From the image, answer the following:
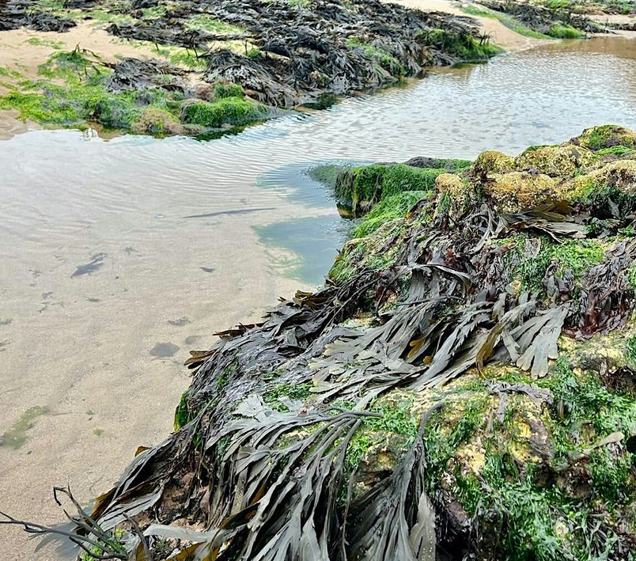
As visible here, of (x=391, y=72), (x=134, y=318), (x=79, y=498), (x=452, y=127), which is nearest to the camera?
(x=79, y=498)

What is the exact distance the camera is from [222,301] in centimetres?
389

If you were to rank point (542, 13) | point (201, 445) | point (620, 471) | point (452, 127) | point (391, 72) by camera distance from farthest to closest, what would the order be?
1. point (542, 13)
2. point (391, 72)
3. point (452, 127)
4. point (201, 445)
5. point (620, 471)

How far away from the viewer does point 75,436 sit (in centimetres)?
284

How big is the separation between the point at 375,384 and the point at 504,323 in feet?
1.40

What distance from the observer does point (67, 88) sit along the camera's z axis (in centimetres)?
875

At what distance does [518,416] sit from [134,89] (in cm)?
796

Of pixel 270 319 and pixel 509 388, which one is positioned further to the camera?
pixel 270 319

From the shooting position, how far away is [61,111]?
8.14 m

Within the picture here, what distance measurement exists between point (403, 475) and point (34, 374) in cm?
214

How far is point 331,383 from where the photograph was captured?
2.09 meters

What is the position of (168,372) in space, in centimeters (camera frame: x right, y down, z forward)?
(-69, 42, 325)

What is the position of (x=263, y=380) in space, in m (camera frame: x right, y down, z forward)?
(-0.18, 0.32, 2.29)

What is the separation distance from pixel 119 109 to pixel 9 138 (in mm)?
1382

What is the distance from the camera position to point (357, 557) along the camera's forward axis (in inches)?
64.4

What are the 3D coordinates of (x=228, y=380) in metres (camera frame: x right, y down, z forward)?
(-0.32, 0.35, 2.50)

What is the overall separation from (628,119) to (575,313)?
6.88 metres

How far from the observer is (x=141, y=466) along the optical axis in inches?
89.8

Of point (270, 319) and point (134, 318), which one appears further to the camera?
point (134, 318)

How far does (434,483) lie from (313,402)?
1.52ft

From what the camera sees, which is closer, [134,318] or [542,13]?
[134,318]

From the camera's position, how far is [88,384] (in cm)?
316

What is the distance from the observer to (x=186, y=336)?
354 centimetres
